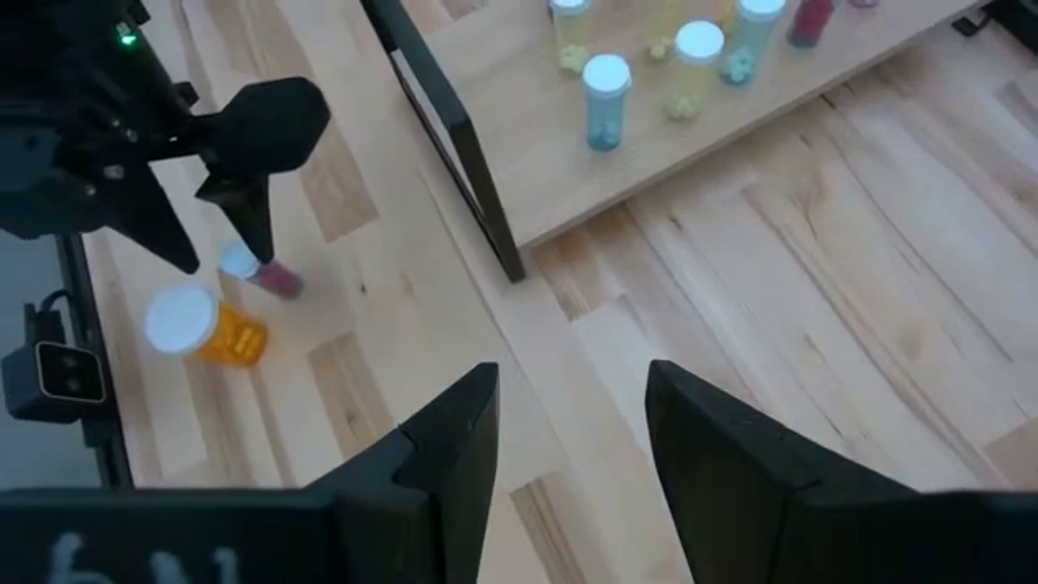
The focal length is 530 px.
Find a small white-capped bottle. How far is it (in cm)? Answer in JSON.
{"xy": [701, 34], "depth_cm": 30.0}
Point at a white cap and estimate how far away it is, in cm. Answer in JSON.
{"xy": [182, 318], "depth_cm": 32.3}
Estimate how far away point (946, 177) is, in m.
0.368
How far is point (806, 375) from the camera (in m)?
0.335
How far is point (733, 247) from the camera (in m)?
0.369
